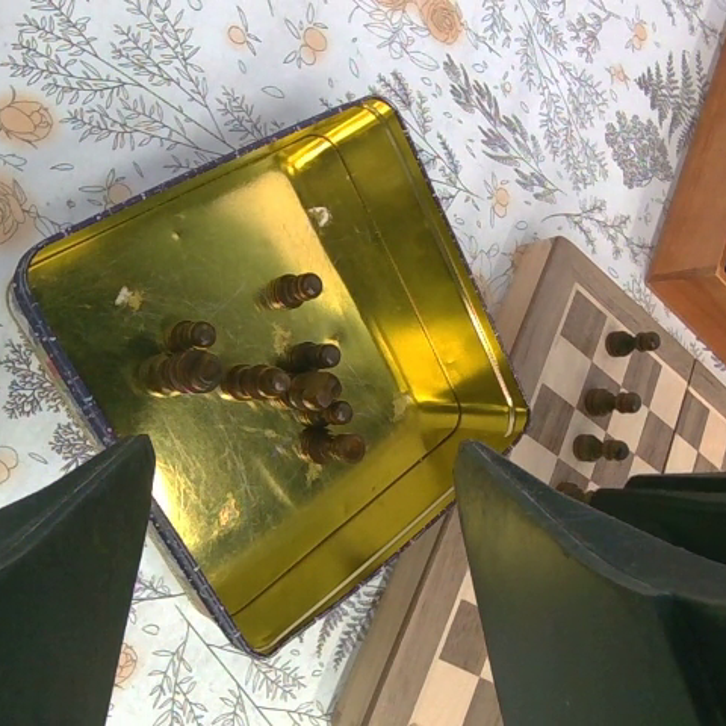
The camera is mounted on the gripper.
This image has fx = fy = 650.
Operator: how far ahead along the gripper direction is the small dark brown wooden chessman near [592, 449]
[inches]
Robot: 4.7 inches.
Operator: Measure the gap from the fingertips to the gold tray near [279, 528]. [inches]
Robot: 6.1 inches.
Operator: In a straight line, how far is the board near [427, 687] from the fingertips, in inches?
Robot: 8.4 inches.
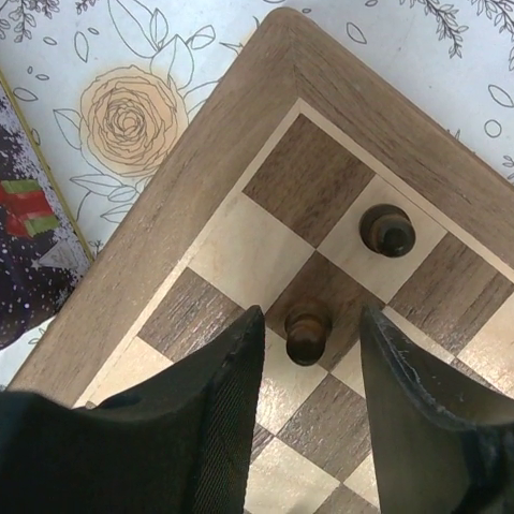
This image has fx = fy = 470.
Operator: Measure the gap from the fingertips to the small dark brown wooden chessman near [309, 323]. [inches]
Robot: 0.6 inches.
